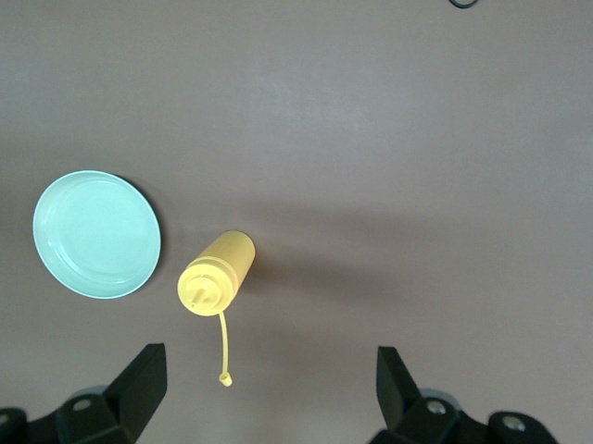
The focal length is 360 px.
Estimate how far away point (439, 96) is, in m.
0.489
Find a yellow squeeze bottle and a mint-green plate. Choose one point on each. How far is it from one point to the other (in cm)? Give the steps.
Yellow squeeze bottle: pixel (208, 284), depth ≈ 38.6 cm
Mint-green plate: pixel (95, 226), depth ≈ 55.4 cm
Gap in the image plane ≈ 22.7 cm
Depth gap = 55.4 − 38.6 = 16.8 cm
Distance = √(gap in the image plane² + depth gap²) = √(22.7² + 16.8²) = 28.2 cm
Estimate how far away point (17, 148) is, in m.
0.544
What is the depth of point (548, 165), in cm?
49.6
